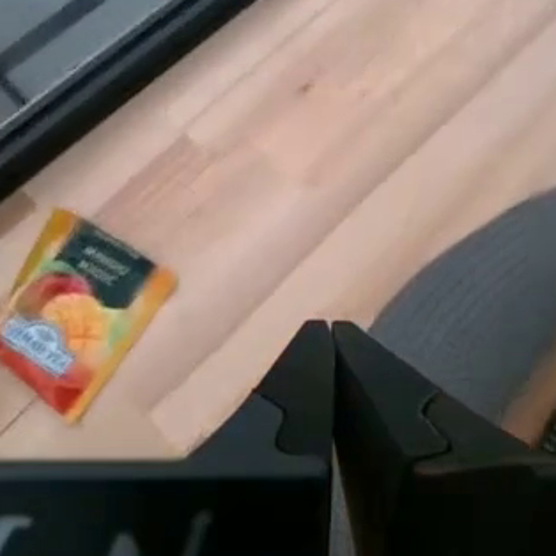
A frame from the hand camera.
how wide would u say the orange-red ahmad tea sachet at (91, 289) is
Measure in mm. 61mm
